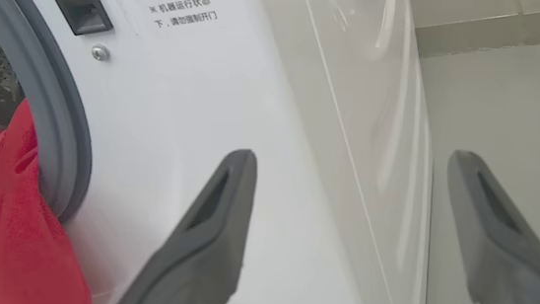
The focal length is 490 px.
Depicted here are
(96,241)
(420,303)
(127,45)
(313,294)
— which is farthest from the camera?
(420,303)

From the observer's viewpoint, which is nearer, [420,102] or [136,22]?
[136,22]

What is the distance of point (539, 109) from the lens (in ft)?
2.51

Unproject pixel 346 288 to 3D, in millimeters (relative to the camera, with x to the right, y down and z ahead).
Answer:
(45, 80, 290)

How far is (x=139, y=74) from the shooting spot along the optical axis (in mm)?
253

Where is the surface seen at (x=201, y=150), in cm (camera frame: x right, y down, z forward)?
(-3.3, -0.1, 24.9)

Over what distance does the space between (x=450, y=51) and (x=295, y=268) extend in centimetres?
79.4

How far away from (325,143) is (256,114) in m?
0.05

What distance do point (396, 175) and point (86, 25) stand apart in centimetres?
29.2

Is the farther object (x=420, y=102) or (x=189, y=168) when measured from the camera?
(x=420, y=102)

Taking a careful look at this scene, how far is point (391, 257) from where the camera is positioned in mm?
395

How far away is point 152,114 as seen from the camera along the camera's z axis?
268 mm

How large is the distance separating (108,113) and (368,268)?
0.19 meters

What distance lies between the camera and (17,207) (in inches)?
13.12

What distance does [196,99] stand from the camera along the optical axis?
9.00 inches

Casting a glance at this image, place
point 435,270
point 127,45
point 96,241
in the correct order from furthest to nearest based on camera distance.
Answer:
point 435,270 > point 96,241 > point 127,45

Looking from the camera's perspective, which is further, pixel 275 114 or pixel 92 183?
pixel 92 183

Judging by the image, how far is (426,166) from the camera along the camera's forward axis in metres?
0.65

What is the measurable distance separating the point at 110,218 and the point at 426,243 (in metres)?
0.41

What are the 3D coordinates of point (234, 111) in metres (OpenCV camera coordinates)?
(-0.016, -0.019, 0.227)

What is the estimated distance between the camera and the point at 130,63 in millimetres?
251

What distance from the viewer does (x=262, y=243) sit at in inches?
11.13

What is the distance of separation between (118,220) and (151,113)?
10.7cm
